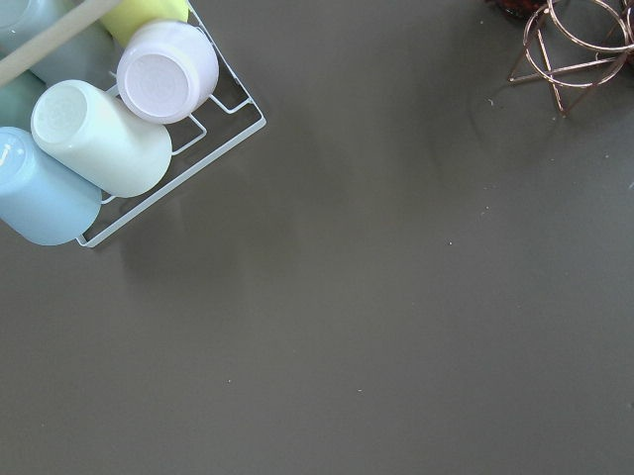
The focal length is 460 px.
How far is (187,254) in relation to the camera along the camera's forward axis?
467 millimetres

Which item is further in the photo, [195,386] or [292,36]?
[292,36]

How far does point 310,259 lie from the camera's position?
451mm

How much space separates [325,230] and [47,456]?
1.164 ft

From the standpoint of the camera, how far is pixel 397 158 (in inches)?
17.94

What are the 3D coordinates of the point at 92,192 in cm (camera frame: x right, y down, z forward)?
(-18.8, -4.0, 38.6)

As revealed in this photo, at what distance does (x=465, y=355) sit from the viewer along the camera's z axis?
422mm

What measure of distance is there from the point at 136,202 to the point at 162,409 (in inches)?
8.27

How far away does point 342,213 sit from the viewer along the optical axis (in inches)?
17.89

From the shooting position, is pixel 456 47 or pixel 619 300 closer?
pixel 619 300

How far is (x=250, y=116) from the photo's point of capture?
1.572ft

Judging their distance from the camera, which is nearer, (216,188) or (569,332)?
(569,332)

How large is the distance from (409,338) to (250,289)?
160 mm

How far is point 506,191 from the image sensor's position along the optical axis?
0.439 metres

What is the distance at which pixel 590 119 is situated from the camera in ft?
1.443

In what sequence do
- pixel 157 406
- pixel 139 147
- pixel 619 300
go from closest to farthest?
pixel 139 147 → pixel 619 300 → pixel 157 406

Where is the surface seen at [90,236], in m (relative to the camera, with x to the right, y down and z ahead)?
(-0.237, -0.004, 0.481)

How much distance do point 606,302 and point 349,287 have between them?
231 millimetres

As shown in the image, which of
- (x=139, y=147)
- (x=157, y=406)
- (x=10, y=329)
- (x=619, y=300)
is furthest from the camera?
(x=10, y=329)

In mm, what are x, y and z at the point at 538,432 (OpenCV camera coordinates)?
(194, 170, 404)

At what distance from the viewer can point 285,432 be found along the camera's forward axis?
0.430m

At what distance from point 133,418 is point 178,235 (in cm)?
18.4

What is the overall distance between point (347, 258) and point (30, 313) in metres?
0.333
